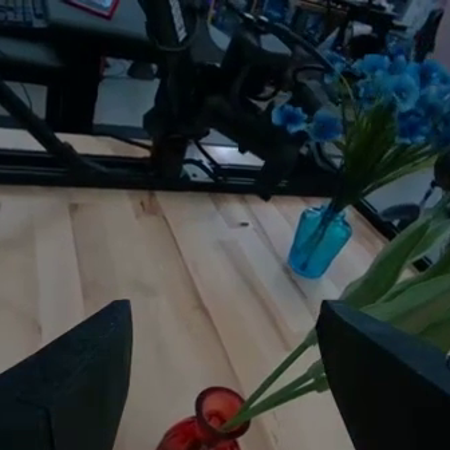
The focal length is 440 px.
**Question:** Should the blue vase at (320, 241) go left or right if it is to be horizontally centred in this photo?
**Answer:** Left.

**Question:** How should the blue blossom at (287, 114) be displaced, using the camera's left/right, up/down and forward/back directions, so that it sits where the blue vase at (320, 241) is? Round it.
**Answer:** Right 6 centimeters / down 14 centimeters / forward 9 centimeters.

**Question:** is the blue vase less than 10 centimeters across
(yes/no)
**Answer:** Yes.

